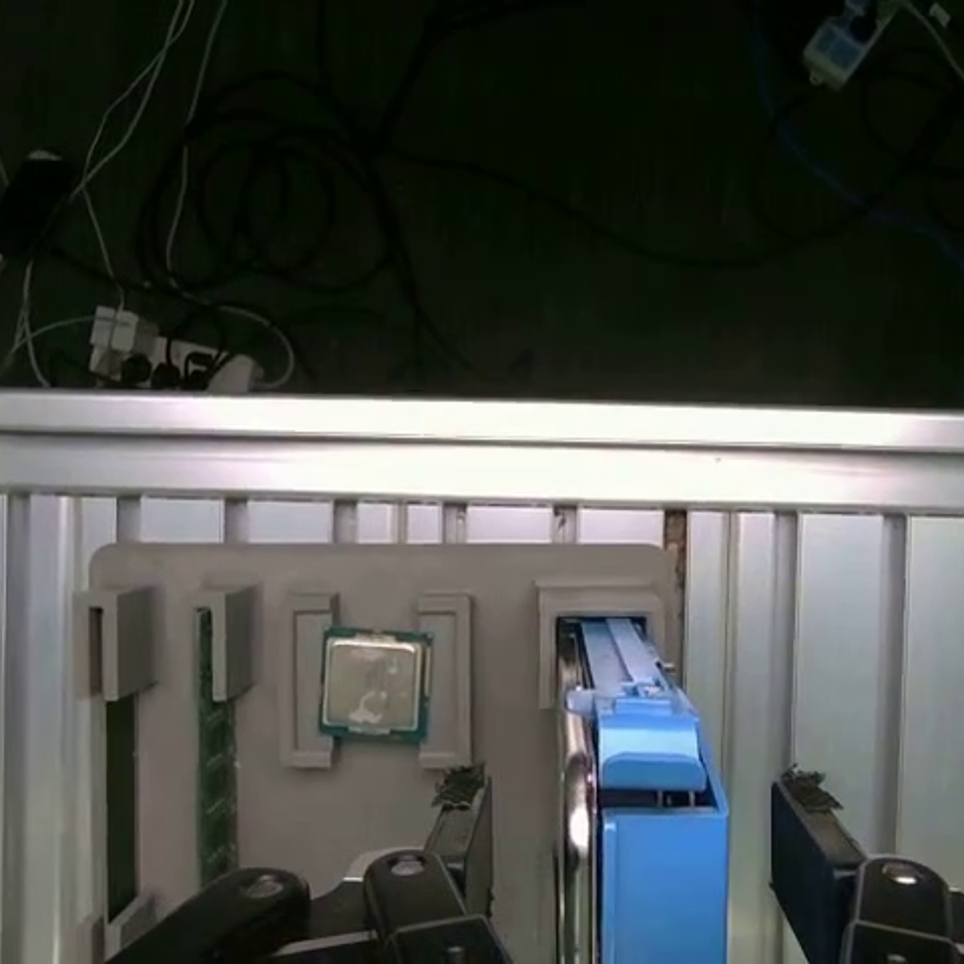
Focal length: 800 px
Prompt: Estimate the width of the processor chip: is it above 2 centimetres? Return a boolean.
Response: true

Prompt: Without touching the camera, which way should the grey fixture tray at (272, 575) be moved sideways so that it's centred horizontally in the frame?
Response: right

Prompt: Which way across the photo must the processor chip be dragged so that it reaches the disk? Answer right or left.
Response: right

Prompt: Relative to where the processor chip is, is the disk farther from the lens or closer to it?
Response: closer

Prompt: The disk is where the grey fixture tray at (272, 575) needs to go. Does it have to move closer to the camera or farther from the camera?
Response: closer

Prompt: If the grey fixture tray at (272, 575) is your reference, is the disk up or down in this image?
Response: down

